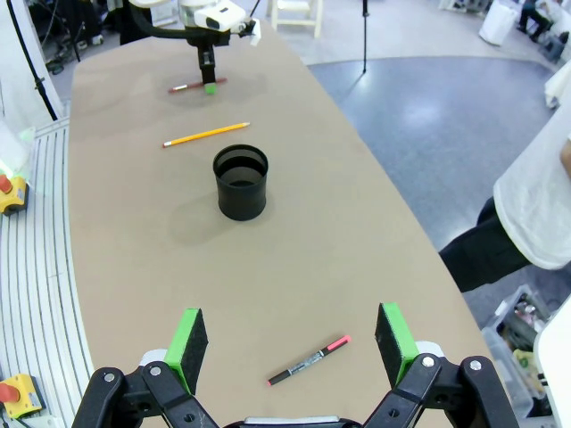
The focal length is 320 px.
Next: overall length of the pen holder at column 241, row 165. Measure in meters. About 0.123 m
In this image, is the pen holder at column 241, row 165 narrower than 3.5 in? Yes
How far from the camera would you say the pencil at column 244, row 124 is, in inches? About 25.1 in
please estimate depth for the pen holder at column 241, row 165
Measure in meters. About 0.522 m
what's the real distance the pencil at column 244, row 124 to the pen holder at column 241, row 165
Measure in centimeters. About 15.9 cm
